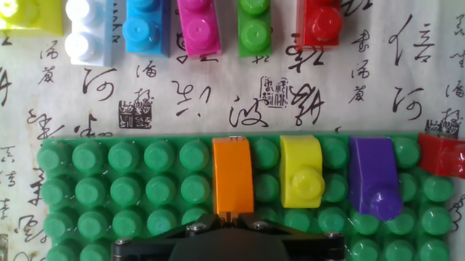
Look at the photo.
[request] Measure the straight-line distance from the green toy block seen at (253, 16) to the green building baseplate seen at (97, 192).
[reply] The distance is about 21.0 centimetres.
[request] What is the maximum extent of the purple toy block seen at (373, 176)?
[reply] It's 6.9 centimetres long.
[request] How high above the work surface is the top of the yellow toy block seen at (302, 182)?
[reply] It reaches 7.5 centimetres.
